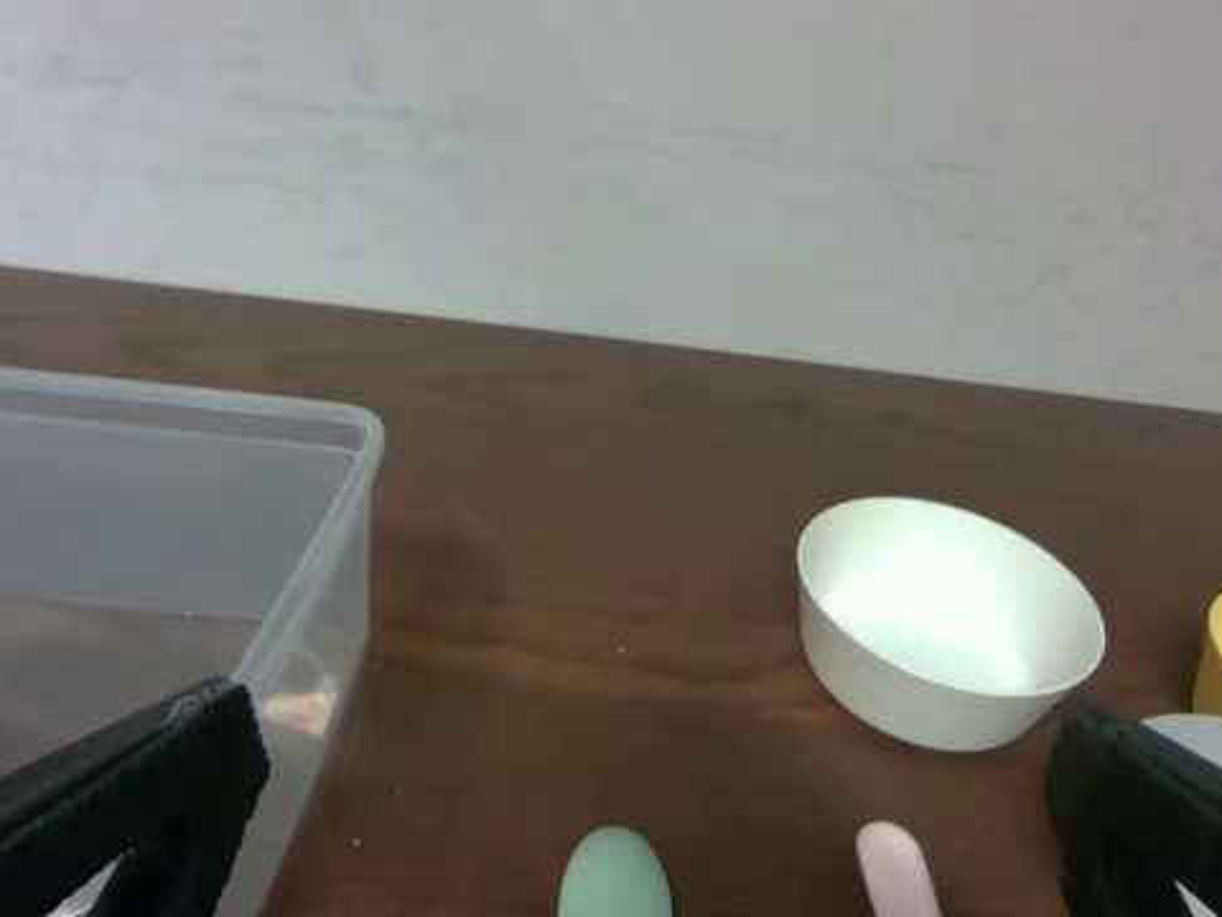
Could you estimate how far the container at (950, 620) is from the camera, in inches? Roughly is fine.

15 inches

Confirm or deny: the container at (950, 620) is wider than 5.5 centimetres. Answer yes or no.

yes

